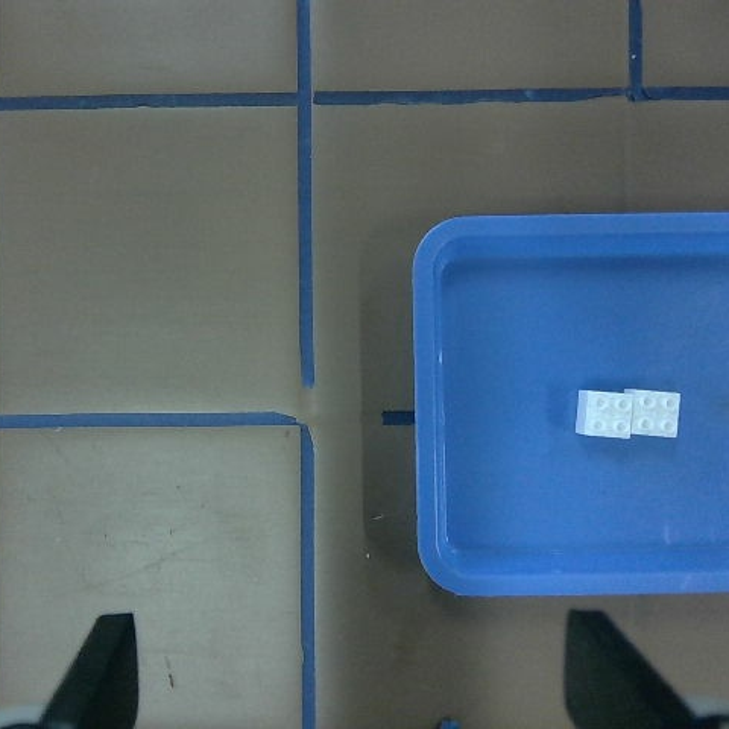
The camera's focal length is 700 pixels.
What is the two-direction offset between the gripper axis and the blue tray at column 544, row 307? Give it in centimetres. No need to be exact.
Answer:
17 cm right; 6 cm up
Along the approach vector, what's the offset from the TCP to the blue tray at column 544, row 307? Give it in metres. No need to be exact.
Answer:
0.37 m
